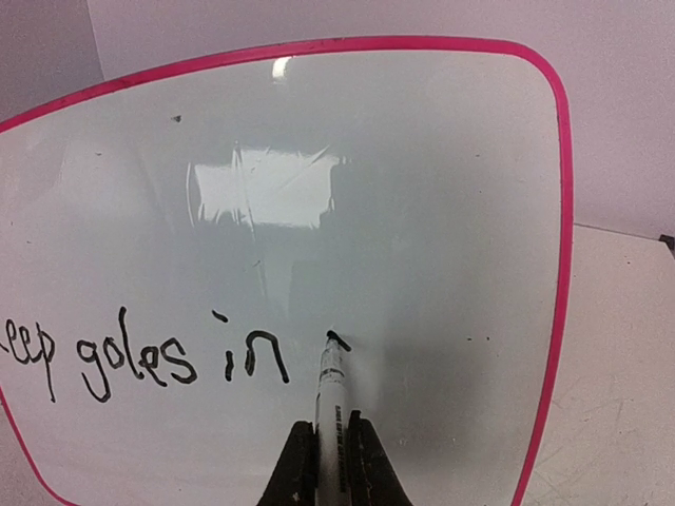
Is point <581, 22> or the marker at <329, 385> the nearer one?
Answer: The marker at <329, 385>, I think.
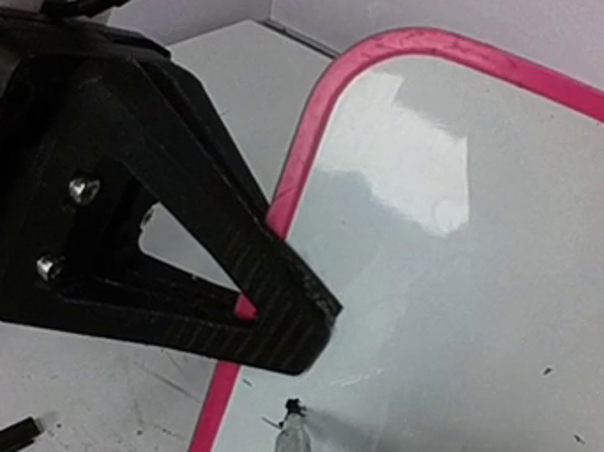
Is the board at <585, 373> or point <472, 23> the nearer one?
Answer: The board at <585, 373>, I think.
